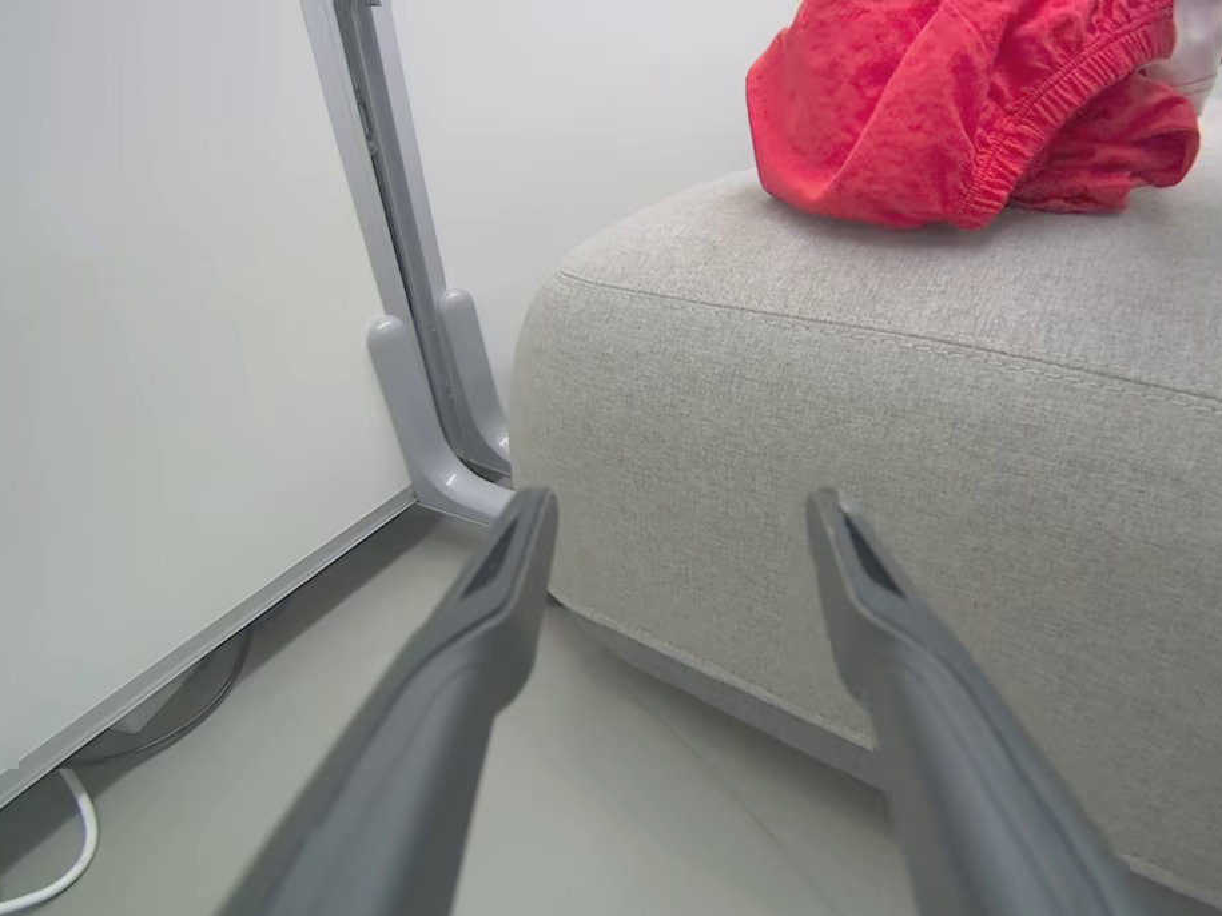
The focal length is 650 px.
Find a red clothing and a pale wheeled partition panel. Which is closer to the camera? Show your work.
Red clothing: pixel (918, 108), depth: about 26.6 cm
Pale wheeled partition panel: pixel (47, 334), depth: about 36.3 cm
Depths: 26.6 < 36.3
Closer: red clothing
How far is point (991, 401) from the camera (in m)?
0.25
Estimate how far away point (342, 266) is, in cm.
51.8
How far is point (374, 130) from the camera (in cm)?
51.9
